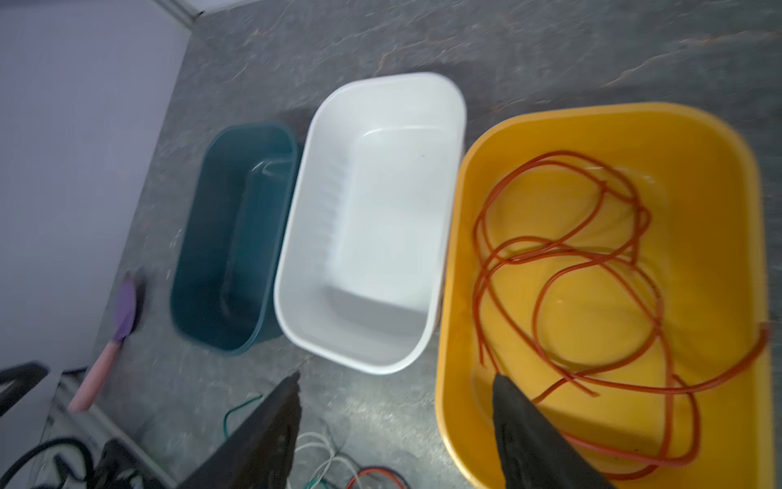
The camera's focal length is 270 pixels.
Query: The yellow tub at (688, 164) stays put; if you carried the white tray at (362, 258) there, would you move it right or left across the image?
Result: Right.
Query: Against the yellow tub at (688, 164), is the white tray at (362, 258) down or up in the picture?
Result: Down.
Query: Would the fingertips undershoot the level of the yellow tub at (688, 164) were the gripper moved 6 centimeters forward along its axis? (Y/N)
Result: Y.
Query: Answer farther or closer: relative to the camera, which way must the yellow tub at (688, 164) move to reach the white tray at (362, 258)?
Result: Farther.
